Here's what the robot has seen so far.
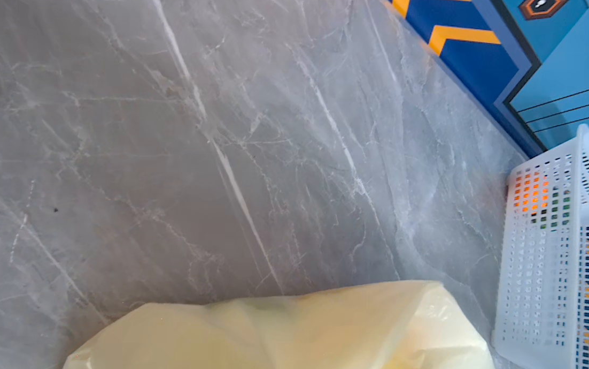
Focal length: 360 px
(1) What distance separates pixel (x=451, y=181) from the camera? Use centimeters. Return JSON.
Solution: {"value_cm": 47.2}
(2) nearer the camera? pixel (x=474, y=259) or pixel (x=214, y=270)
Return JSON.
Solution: {"value": "pixel (x=214, y=270)"}
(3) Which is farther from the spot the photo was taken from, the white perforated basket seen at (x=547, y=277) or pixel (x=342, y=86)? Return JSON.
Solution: {"value": "white perforated basket seen at (x=547, y=277)"}
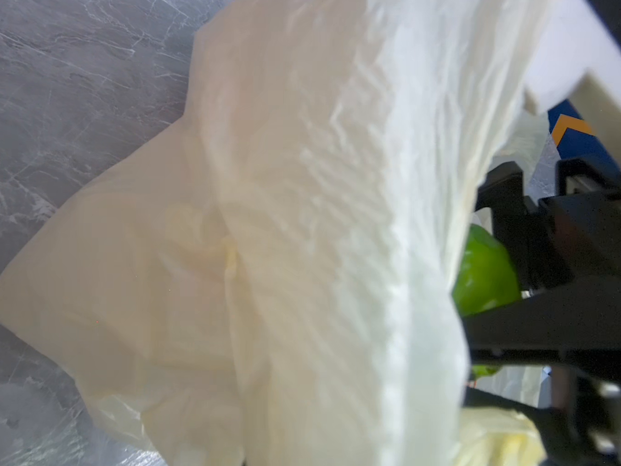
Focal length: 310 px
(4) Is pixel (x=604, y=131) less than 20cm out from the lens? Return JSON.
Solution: {"value": true}
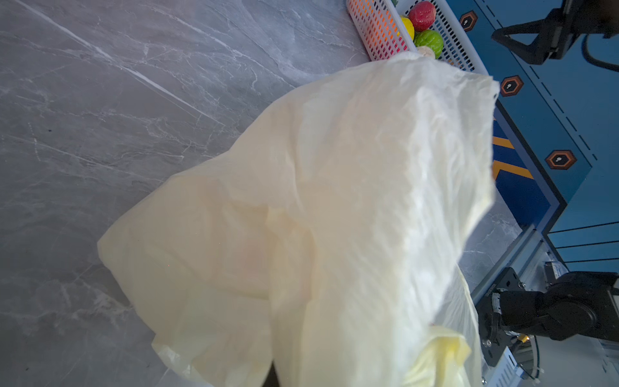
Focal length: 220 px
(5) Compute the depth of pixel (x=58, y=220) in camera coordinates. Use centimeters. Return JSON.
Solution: {"value_cm": 19.3}
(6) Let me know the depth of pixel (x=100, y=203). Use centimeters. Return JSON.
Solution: {"value_cm": 21.1}
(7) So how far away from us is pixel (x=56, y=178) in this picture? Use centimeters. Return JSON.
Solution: {"value_cm": 20.1}
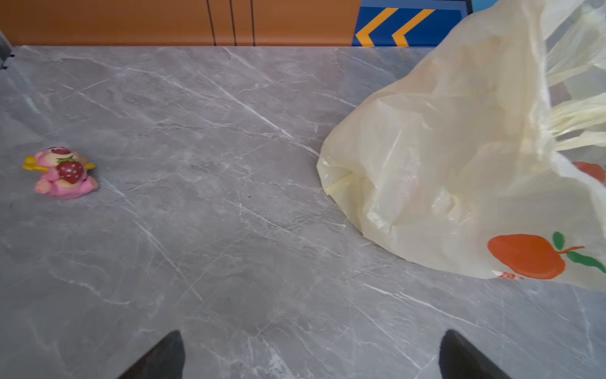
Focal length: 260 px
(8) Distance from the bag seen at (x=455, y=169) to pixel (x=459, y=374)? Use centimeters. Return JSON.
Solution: {"value_cm": 17.4}
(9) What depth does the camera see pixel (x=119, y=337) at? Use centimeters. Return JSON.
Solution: {"value_cm": 24.0}
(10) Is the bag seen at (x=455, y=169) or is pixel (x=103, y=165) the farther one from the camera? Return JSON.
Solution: {"value": "pixel (x=103, y=165)"}
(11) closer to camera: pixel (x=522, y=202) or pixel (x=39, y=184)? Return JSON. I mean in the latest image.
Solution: {"value": "pixel (x=522, y=202)"}
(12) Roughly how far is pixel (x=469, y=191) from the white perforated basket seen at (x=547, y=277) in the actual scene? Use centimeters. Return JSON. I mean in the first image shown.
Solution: {"value_cm": 14.2}
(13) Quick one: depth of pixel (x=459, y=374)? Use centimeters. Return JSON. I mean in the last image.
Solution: {"value_cm": 7.7}
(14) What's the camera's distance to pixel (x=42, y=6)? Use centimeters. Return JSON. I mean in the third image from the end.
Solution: {"value_cm": 23.4}
